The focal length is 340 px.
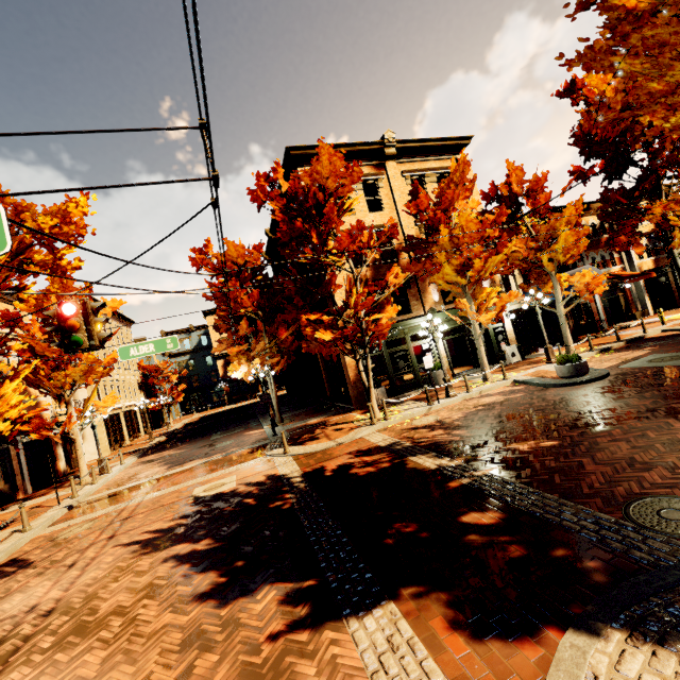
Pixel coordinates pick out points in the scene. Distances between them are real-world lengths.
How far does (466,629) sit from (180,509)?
8.59m

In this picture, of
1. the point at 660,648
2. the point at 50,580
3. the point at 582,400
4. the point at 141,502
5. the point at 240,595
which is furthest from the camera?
the point at 141,502

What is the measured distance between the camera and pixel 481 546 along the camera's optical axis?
467 cm

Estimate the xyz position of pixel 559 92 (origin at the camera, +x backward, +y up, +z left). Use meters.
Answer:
(-21.64, 15.72, -13.96)

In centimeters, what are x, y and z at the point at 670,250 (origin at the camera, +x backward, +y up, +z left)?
(-2066, 545, -2011)

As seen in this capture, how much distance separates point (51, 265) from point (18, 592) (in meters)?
9.02

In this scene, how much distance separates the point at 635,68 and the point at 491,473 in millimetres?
6489

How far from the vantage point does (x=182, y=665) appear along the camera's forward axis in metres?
3.96

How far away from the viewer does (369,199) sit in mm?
19250

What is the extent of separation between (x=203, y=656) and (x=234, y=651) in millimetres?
400

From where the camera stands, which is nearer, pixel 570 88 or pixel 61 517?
pixel 61 517

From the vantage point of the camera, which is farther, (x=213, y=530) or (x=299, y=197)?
(x=299, y=197)

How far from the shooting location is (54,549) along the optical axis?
8.94 meters

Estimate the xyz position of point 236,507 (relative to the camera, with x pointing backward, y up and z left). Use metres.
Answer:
(-8.59, -4.23, 2.62)

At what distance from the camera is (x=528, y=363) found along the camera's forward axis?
18.1m

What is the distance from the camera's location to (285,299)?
30.4 metres

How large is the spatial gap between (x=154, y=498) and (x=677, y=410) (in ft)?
48.0

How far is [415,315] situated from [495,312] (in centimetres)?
492

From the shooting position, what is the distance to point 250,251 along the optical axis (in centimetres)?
1878

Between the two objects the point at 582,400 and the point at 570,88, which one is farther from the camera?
the point at 570,88

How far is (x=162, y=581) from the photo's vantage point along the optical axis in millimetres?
5941

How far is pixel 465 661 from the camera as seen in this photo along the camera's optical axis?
10.3 feet

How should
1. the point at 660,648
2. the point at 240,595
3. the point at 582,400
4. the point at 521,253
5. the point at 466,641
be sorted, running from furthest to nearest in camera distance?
the point at 521,253
the point at 582,400
the point at 240,595
the point at 466,641
the point at 660,648
